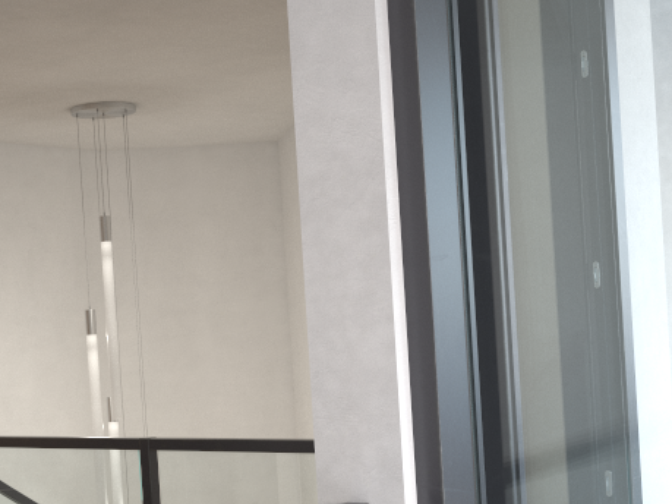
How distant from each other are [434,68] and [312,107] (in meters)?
0.24

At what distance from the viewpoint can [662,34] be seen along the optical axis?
2384 millimetres

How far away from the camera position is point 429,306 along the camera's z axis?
249 centimetres

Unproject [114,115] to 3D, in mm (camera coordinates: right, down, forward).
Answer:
(-1238, -769, 7269)

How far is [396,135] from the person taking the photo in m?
2.53

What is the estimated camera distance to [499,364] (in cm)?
254

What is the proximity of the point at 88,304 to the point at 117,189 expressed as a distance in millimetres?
829

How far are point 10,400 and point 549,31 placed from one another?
615 cm

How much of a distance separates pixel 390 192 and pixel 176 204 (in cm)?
656

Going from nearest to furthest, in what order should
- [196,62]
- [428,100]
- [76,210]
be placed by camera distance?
[428,100] < [196,62] < [76,210]

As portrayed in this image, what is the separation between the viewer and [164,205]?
8.94 metres

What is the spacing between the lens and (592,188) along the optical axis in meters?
2.45

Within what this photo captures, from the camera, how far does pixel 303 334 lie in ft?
27.8

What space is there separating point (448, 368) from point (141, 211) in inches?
260

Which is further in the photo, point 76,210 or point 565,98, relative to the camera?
point 76,210

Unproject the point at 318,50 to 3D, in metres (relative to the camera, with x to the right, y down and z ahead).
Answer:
(-0.04, -0.39, 2.58)

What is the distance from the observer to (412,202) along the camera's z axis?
2.51 meters

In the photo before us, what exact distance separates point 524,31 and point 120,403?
4827 millimetres

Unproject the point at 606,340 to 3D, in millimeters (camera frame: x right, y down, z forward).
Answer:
(487, 163, 2428)

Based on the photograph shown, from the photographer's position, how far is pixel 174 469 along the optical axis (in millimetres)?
5313

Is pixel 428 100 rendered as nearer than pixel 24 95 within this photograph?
Yes

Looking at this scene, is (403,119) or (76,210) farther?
(76,210)

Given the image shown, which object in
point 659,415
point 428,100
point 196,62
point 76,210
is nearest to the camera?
point 659,415
